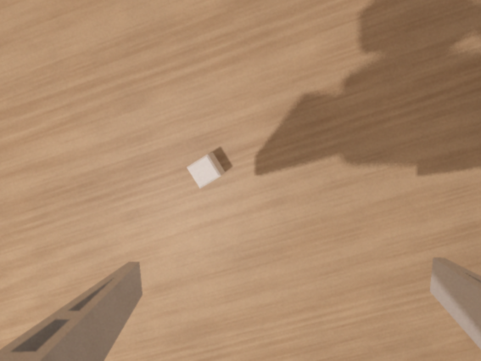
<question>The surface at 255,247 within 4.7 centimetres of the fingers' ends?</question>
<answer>no</answer>
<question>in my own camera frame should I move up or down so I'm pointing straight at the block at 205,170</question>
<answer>Nudge it up.</answer>
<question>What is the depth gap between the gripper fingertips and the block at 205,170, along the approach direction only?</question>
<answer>Close to 9.0 centimetres.</answer>
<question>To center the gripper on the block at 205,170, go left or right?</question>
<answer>My answer: left.</answer>
